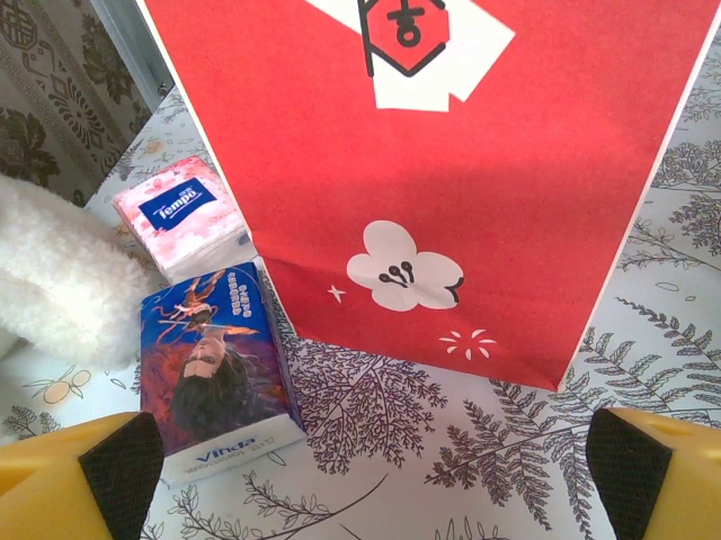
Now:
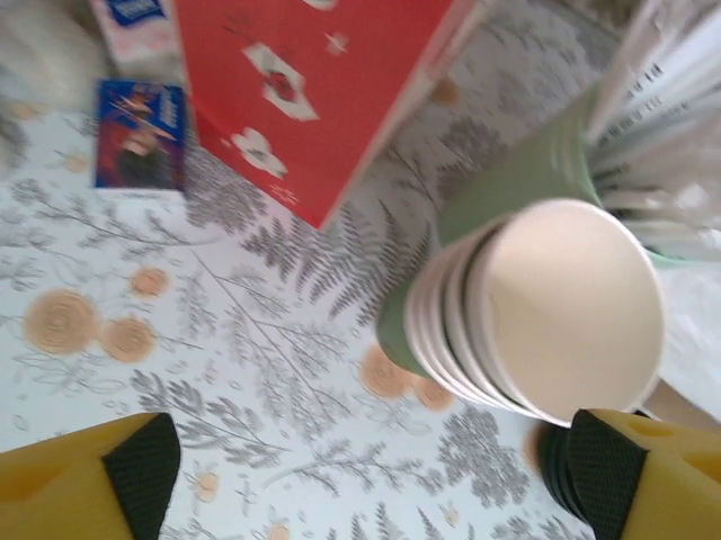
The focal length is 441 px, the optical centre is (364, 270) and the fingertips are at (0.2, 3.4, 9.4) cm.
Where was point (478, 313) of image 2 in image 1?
out of view
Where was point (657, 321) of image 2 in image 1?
out of view
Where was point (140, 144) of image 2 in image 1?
[205, 360]
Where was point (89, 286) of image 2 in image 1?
out of view
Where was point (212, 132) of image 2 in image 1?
[311, 285]
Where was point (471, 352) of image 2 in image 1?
out of view
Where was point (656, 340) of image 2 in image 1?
out of view
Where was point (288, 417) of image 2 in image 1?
out of view
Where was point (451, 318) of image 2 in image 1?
out of view
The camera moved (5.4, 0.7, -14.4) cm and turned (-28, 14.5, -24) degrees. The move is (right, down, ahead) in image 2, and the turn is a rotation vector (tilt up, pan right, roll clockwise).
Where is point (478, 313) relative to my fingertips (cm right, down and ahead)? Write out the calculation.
In image 1: out of view, so can't triangulate
Estimated depth: about 16.7 cm
Right of the camera = (x - centre x) * depth / focal length = (478 - 364) * 16.7 / 441 = 4.3 cm
Down from the camera = (y - centre y) * depth / focal length = (313 - 270) * 16.7 / 441 = 1.6 cm
Offset = (right, down, depth) - fingertips = (4.3, 1.6, 16.7) - (0.2, 3.4, 9.4) = (4.1, -1.8, 7.3) cm
Would the fingertips close on that exact spot? no
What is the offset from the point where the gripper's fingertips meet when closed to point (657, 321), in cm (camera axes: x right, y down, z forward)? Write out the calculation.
In image 1: out of view, so can't triangulate
Estimated depth: about 19.4 cm
Right of the camera: about 13.1 cm
Down from the camera: about 2.3 cm
Offset = (right, down, depth) - fingertips = (13.1, 2.3, 19.4) - (0.2, 3.4, 9.4) = (12.9, -1.1, 10.0) cm
Would the fingertips close on that exact spot? no
